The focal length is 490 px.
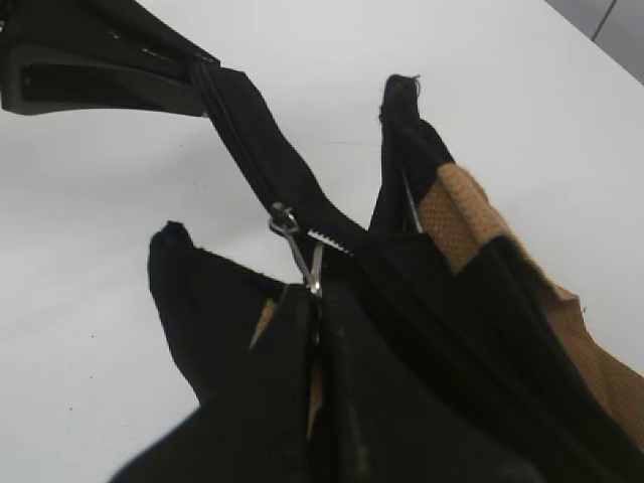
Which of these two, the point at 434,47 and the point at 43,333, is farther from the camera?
the point at 434,47

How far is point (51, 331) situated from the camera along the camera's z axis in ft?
0.99

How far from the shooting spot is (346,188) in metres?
0.33

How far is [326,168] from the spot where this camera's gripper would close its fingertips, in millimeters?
229

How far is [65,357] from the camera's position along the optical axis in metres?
0.29

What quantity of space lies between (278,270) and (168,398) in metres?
0.10

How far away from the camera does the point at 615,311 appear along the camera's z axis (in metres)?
0.28

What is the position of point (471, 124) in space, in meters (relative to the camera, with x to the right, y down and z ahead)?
(0.103, -0.070, 0.348)

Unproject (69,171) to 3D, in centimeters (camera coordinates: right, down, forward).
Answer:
(-18.4, -3.7, 35.9)

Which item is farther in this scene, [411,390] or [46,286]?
[46,286]

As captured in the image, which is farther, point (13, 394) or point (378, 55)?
point (378, 55)

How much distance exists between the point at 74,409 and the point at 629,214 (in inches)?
13.60

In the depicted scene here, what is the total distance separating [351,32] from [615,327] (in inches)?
11.13

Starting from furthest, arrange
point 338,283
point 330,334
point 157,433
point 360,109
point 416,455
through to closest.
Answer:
point 360,109
point 157,433
point 338,283
point 330,334
point 416,455

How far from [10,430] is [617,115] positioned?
426 millimetres

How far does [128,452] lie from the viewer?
0.27 m

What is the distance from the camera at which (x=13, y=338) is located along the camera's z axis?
303 millimetres

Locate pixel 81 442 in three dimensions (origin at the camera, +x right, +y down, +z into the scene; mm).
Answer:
(-133, 120, 272)

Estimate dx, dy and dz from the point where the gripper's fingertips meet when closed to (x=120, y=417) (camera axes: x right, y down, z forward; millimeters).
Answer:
(-112, 82, 155)

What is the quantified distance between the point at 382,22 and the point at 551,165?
7.05 inches

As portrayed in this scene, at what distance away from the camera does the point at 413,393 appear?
7.5 cm

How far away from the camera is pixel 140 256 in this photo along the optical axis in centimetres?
32.2

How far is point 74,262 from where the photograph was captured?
1.063ft

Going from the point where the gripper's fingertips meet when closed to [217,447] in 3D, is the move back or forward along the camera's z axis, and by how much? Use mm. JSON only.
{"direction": "back", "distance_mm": 61}

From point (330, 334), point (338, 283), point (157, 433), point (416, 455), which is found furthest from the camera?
point (157, 433)

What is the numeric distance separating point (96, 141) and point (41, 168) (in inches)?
1.67

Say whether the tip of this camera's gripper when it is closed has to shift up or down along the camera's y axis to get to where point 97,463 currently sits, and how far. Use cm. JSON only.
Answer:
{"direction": "down", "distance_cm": 10.3}
